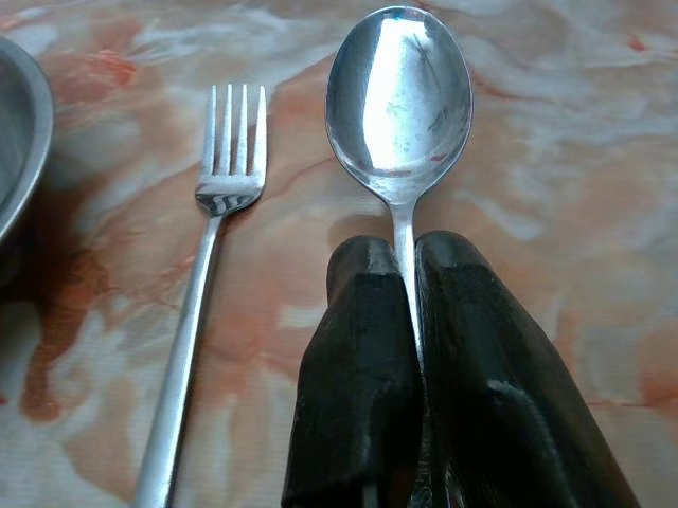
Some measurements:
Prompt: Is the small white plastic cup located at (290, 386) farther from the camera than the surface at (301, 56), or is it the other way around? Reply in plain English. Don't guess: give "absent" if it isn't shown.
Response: absent

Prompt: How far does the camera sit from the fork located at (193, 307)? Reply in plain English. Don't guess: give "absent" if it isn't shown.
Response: The fork located at (193, 307) sits 11.8 cm from the camera.

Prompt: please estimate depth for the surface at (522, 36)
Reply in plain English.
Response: Measured from the camera, the surface at (522, 36) is 21.8 cm away.

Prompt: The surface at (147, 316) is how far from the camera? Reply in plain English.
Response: The surface at (147, 316) has a depth from the camera of 11.9 cm.

